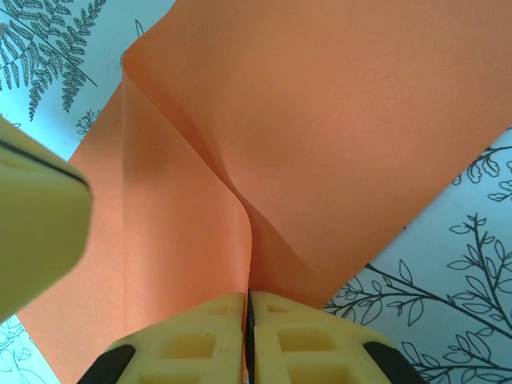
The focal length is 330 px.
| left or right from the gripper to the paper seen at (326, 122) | right |
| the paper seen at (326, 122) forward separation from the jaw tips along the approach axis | 17 mm |
